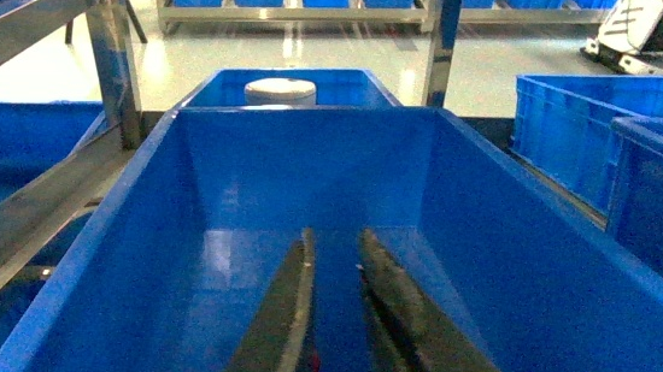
To bring the tool in line with the large deep blue bin at pixel (150, 347), nudge it left.
The approach-axis offset between the TCP and the large deep blue bin at pixel (150, 347) is 200 mm.
